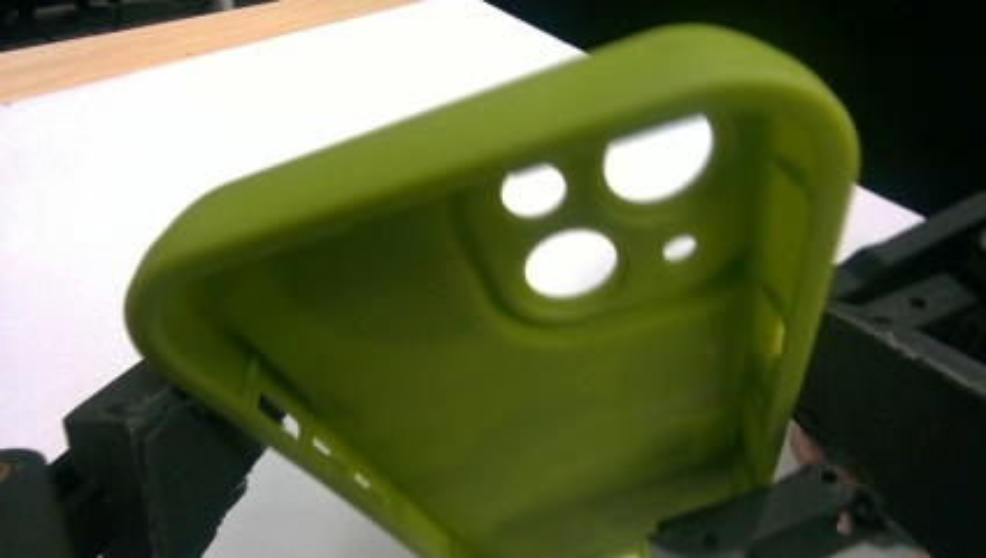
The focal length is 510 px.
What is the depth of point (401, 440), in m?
0.09
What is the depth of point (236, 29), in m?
0.42
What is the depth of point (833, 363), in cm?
7.7
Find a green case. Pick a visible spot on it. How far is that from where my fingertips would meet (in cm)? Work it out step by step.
Where the fingertips would meet: at (536, 312), depth ≈ 11.4 cm
Green case: at (524, 417), depth ≈ 8.8 cm
Forward = object depth - fingertip depth = 8.8 - 11.4 = -2.6 cm
Right of the fingertips ≈ -0.4 cm
Down from the fingertips ≈ 1.6 cm
Total distance = sqrt(forward^2 + right^2 + down^2) = sqrt((-2.6)^2 + (-0.4)^2 + 1.6^2) = 3.1 cm
